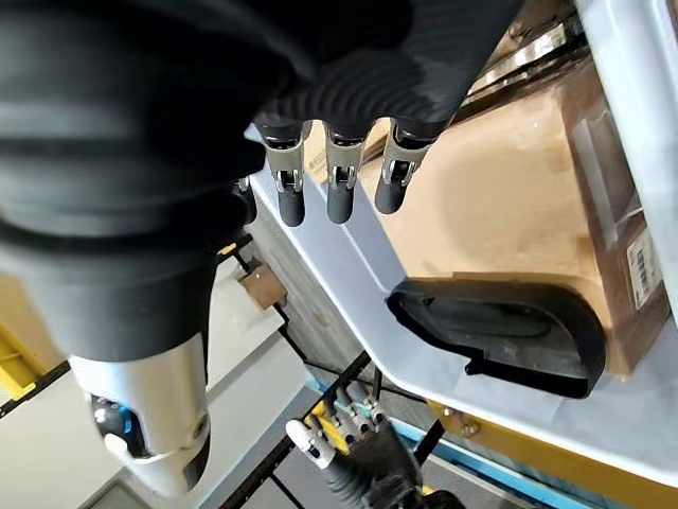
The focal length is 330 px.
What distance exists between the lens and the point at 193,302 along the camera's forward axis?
0.065m

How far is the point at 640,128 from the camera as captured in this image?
15.2cm

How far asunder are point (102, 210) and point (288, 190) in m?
0.123

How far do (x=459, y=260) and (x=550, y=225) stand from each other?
111 millimetres

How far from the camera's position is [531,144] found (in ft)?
0.825

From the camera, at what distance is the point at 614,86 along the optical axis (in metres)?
0.149

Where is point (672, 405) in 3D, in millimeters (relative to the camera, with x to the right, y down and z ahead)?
(309, 118, 291)

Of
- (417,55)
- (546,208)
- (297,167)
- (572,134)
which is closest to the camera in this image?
(417,55)

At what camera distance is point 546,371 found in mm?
369

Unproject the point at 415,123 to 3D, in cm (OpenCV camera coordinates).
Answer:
(3.0, -4.7, 10.7)

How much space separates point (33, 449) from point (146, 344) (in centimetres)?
240.9

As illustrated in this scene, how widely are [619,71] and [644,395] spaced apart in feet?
1.033

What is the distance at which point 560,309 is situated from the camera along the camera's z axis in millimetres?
304

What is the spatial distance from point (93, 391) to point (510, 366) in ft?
1.470

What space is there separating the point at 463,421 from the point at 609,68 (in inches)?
41.21

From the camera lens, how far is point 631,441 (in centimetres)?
29.2

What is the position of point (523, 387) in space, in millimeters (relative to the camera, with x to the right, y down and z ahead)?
(236, 136, 395)

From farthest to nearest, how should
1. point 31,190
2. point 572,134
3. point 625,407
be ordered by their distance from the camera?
1. point 625,407
2. point 572,134
3. point 31,190

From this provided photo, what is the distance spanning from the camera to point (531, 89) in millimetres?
235

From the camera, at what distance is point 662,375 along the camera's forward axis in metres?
0.312

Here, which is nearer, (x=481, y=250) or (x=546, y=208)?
(x=546, y=208)

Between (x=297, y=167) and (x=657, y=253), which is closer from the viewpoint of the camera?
(x=297, y=167)

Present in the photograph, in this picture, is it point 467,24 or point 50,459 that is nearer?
point 467,24
